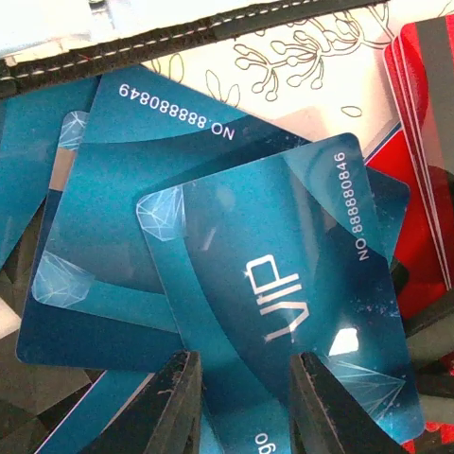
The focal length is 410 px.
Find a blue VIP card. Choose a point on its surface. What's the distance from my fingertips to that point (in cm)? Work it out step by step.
Where the fingertips would meet: at (247, 373), depth ≈ 9.5 cm
Blue VIP card: at (261, 232), depth ≈ 9.5 cm
Forward = object depth − fingertip depth = 9.5 − 9.5 = 0.0 cm
Right of the fingertips ≈ 0.3 cm
Down from the fingertips ≈ -3.3 cm
Total distance = √(forward² + right² + down²) = √(0.0² + 0.3² + (-3.3)²) = 3.3 cm
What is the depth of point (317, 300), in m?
0.100
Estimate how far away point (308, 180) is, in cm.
9.6
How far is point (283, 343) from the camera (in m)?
0.099
